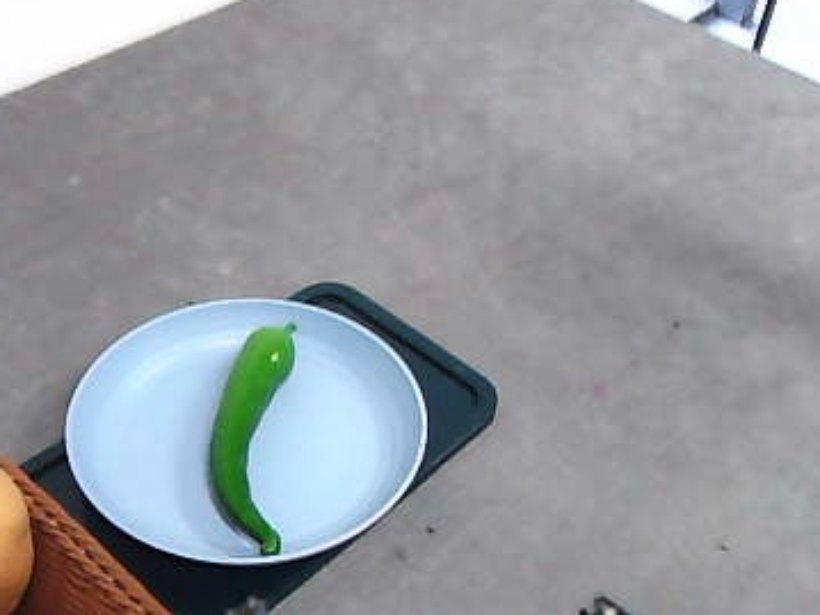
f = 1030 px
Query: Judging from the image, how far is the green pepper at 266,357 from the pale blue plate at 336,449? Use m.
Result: about 0.071 meters
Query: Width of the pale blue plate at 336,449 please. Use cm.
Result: about 20.6 centimeters
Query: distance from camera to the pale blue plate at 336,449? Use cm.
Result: about 61.4 centimeters
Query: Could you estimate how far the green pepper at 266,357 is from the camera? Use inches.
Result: about 24.6 inches
